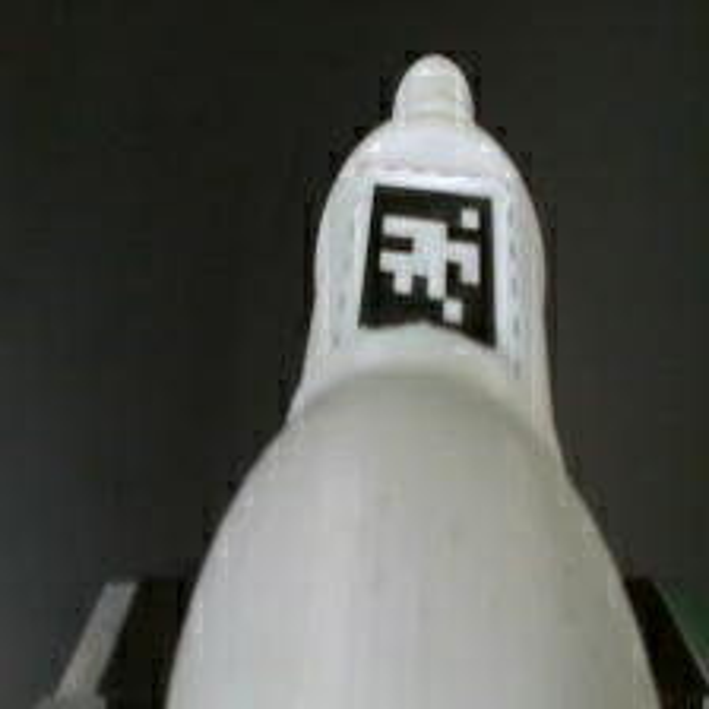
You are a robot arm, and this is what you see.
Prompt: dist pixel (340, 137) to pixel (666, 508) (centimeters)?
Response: 17.7

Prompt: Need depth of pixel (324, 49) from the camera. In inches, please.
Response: 8.7

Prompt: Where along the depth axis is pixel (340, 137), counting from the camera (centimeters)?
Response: 21.8

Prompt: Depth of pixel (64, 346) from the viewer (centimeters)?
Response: 18.8

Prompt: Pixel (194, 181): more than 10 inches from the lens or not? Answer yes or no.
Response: No.

